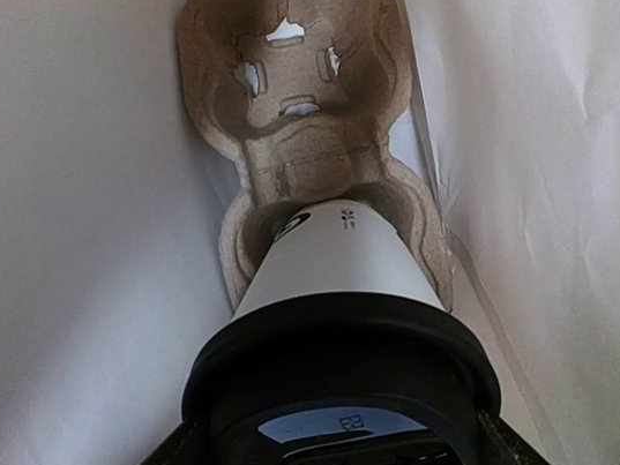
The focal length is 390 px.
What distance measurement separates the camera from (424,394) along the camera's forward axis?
0.234 feet

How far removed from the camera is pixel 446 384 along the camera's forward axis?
2.99 inches

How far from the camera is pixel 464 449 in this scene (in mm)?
72

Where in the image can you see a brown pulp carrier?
[292, 95]

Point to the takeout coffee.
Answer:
(338, 291)

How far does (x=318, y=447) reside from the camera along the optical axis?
7.9cm

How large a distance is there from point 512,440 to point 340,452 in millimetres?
40

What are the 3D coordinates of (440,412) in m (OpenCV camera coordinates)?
(0.026, 0.036, 0.070)

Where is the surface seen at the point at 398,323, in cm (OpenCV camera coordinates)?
(1.8, 1.9, 7.7)

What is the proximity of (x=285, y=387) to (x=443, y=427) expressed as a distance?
33 millimetres

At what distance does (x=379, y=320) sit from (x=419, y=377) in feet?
0.05

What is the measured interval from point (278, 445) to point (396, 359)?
33 mm

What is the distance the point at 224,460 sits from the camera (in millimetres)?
76

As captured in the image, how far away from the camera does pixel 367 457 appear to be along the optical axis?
0.271ft

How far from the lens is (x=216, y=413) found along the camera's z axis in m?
0.08

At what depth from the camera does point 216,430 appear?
0.08m

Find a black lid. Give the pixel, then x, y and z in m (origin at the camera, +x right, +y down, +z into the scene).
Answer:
(344,395), at (0.006, 0.031, 0.069)
